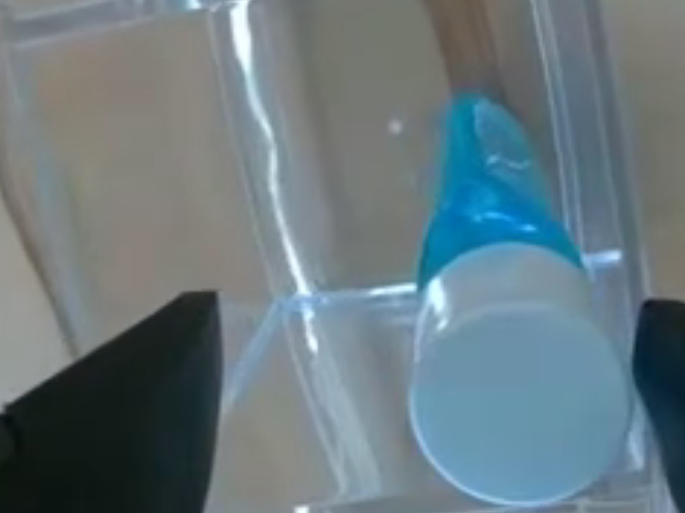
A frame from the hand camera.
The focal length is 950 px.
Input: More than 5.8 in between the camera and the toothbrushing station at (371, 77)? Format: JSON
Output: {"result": true}
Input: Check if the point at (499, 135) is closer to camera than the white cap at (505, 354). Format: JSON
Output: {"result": false}
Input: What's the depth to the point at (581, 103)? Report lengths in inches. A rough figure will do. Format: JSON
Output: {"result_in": 8}
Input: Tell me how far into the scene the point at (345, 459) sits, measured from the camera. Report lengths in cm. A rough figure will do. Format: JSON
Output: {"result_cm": 23}
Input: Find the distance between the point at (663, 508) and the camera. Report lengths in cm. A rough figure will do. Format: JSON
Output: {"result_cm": 22}
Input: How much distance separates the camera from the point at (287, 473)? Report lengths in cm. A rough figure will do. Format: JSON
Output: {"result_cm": 24}
